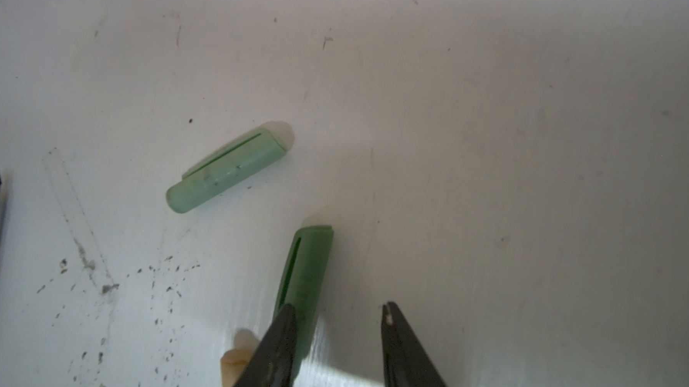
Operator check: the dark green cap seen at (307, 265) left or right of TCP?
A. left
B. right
A.
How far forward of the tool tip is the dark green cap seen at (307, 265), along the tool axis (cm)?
1.1 centimeters
